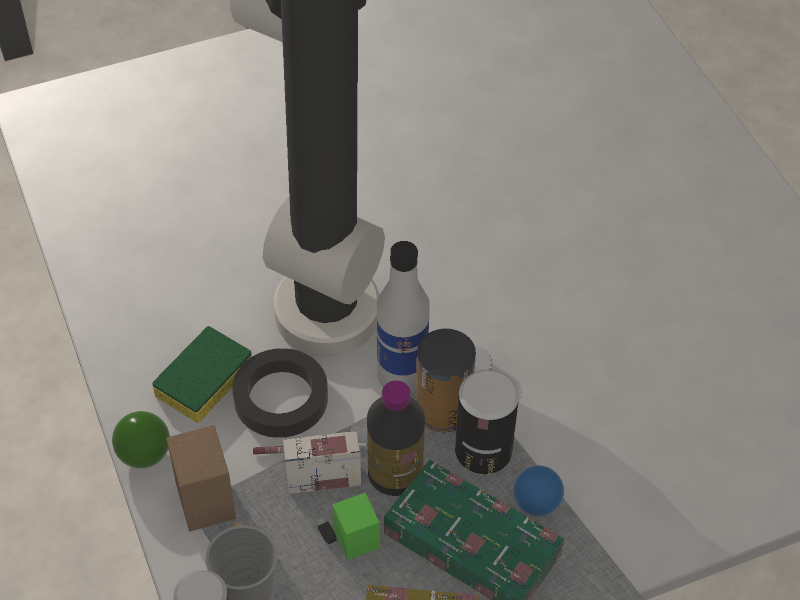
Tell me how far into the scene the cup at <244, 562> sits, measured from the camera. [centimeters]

160cm

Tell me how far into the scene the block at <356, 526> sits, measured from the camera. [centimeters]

161cm

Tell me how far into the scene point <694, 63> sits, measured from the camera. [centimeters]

215cm

